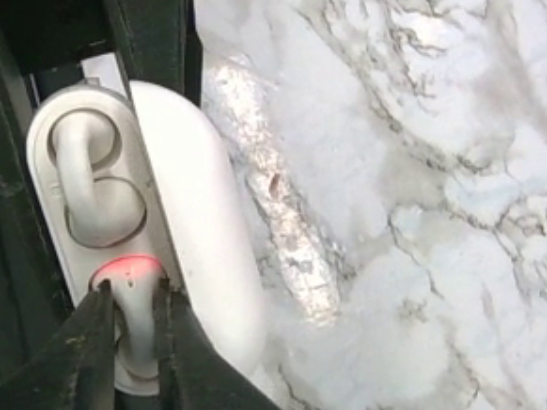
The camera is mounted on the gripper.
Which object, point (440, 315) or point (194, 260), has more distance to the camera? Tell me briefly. Of point (440, 315) and point (194, 260), the one with the larger depth is point (440, 315).
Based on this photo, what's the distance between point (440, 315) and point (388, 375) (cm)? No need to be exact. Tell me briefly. As the crow flies, point (440, 315) to point (388, 375) is 5 cm.
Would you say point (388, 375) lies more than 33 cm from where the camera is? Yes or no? yes
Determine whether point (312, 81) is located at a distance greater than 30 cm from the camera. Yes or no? yes
